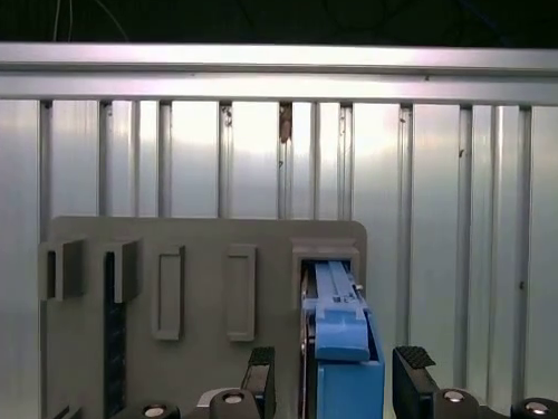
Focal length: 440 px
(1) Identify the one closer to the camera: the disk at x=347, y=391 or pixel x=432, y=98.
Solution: The disk at x=347, y=391
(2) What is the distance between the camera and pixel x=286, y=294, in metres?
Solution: Around 0.287 m
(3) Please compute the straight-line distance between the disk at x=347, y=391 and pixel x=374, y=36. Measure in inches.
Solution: Around 42.7 in
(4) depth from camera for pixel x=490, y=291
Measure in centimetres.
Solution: Around 29.0 cm
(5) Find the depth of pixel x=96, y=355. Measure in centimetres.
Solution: Around 30.0 cm
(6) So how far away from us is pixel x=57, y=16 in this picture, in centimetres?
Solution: Around 113.7 cm
